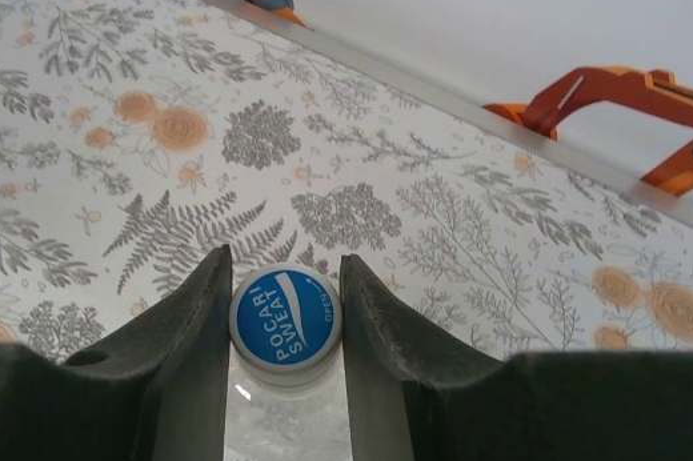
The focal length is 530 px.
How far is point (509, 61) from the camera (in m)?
0.405
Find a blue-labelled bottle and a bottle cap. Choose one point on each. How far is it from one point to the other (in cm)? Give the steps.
Blue-labelled bottle: at (276, 369), depth ≈ 12.2 cm
Bottle cap: at (285, 309), depth ≈ 12.7 cm
Difference in the image plane ≈ 1.3 cm
Depth difference = 12.7 - 12.2 = 0.5 cm
Total distance = √(difference in the image plane² + depth difference²) = √(1.3² + 0.5²) = 1.4 cm
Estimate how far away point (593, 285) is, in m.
0.344
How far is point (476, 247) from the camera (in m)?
0.353
